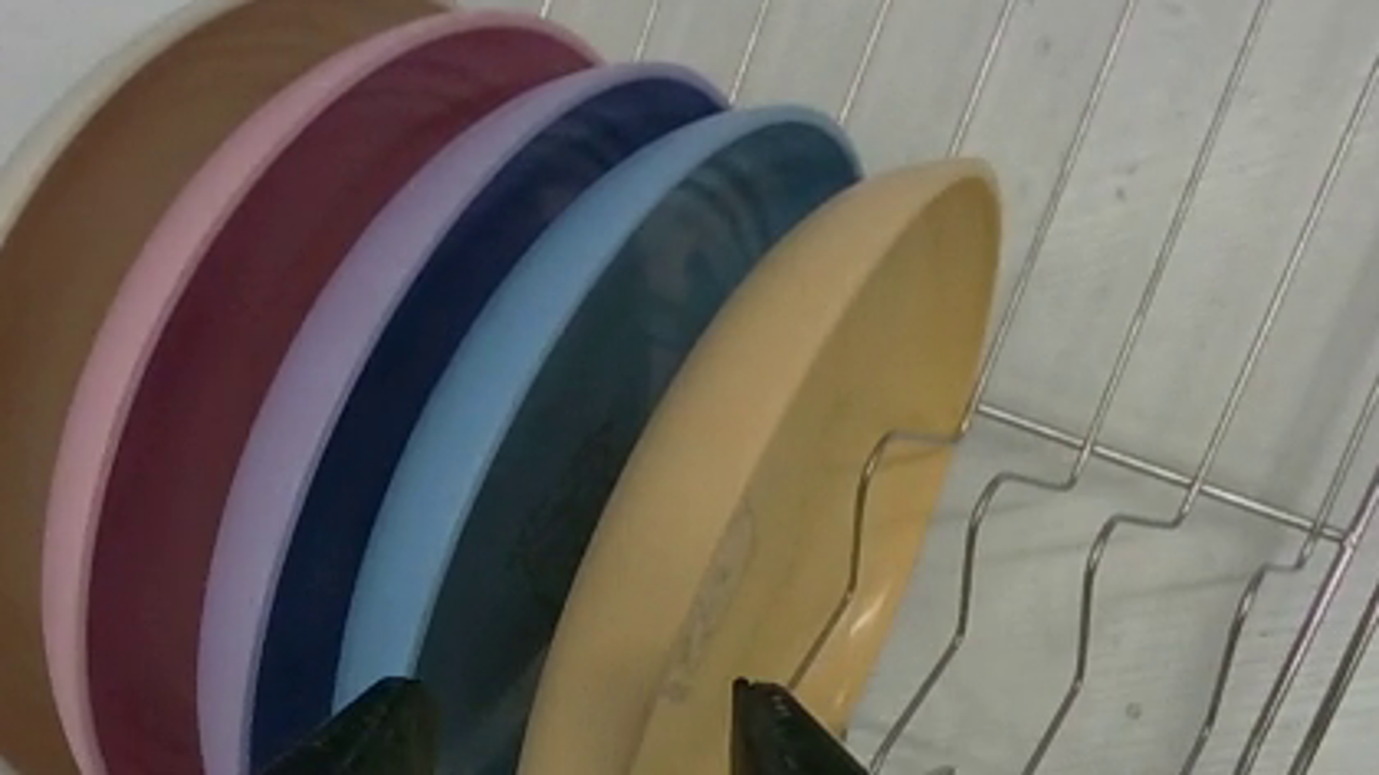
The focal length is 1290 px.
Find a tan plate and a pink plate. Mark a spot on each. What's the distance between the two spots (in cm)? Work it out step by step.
Tan plate: pixel (717, 569), depth: about 18.2 cm
Pink plate: pixel (264, 224), depth: about 19.6 cm
Gap across the image: about 8.6 cm
Depth gap = 19.6 - 18.2 = 1.4 cm
Straight-line distance = sqrt(gap across the image^2 + depth gap^2) = sqrt(8.6^2 + 1.4^2) = 8.7 cm
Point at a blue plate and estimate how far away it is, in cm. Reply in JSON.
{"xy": [526, 431], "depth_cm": 18.9}
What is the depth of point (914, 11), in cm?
34.8
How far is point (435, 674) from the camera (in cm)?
19.2
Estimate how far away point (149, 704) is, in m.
0.208
